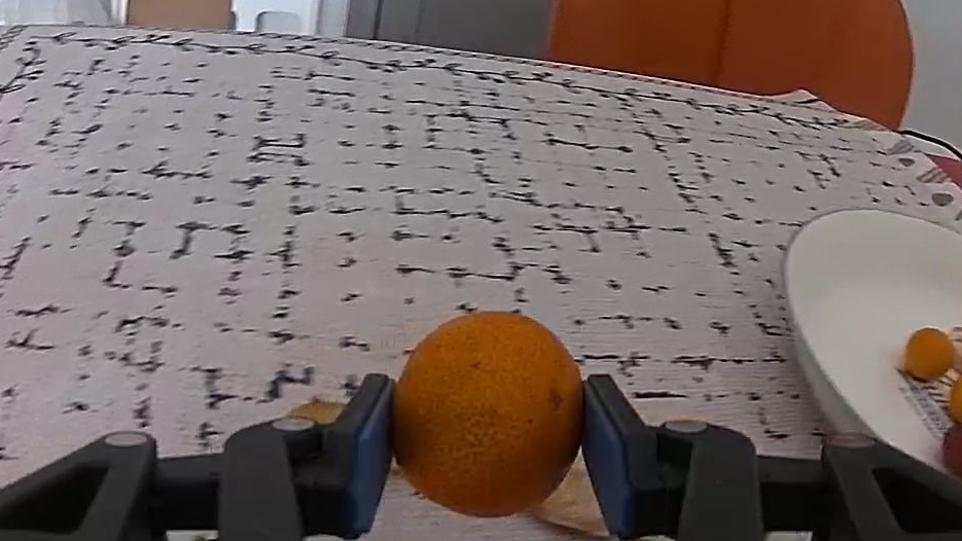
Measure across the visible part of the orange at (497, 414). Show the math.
Real size ≈ 3.5 cm
Opposite edges: (494, 517), (500, 312)
Size in pixels = √((500 − 494)² + (517 − 312)²) = 205 px
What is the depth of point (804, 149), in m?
0.464
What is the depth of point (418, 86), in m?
0.432
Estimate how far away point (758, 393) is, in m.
0.271
